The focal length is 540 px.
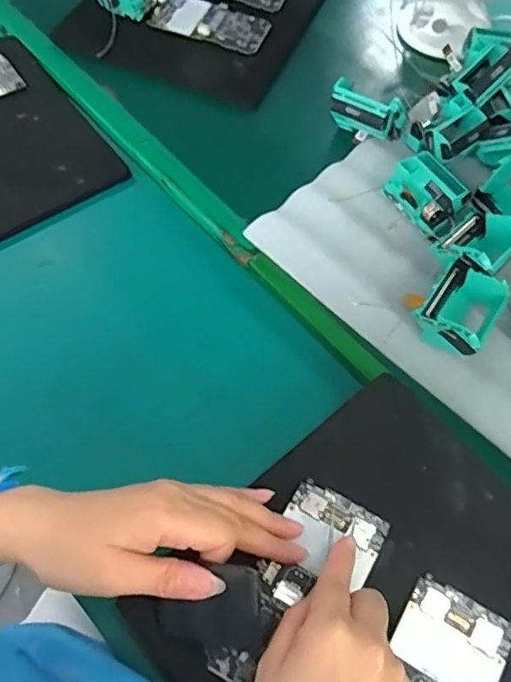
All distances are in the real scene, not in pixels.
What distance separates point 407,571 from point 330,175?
0.379m

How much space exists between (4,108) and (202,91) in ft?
0.650

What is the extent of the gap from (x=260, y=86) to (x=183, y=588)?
519mm

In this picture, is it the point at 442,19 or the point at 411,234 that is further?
the point at 442,19

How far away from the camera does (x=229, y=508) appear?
331 mm

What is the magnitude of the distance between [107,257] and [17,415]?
0.177 metres

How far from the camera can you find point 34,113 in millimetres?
591

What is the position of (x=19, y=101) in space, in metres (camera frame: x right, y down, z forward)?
(-0.236, -0.241, 0.595)

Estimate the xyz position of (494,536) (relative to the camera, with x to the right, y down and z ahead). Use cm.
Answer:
(16.2, 13.3, 34.6)

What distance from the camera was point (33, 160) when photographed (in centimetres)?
55.8

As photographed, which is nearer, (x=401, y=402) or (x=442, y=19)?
(x=401, y=402)

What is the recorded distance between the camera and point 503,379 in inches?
16.59

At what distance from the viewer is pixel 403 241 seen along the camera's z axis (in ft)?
1.665

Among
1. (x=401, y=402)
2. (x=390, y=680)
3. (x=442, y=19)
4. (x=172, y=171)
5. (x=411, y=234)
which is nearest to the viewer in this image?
(x=390, y=680)

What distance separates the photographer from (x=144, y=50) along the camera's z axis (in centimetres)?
61.3

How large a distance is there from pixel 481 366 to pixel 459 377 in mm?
20

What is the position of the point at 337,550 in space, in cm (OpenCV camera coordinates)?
(5.1, 12.9, 32.2)

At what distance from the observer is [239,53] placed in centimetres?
61.8

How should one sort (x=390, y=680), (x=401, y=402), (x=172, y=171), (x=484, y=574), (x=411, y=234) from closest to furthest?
1. (x=390, y=680)
2. (x=484, y=574)
3. (x=401, y=402)
4. (x=411, y=234)
5. (x=172, y=171)

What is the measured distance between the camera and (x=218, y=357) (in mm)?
579

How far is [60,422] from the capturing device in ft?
1.830

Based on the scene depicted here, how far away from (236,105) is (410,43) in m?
0.242

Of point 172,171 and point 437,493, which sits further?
point 172,171
